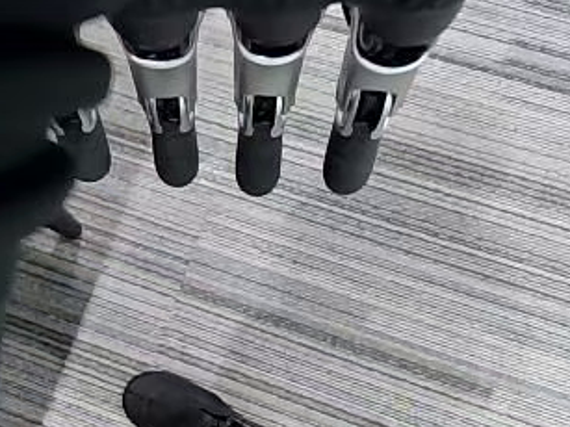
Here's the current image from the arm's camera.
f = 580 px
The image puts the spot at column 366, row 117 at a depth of 16.3 cm.
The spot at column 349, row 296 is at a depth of 60.8 cm.
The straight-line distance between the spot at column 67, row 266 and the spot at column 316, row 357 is 28.1 cm.
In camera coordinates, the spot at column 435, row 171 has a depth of 64.9 cm.
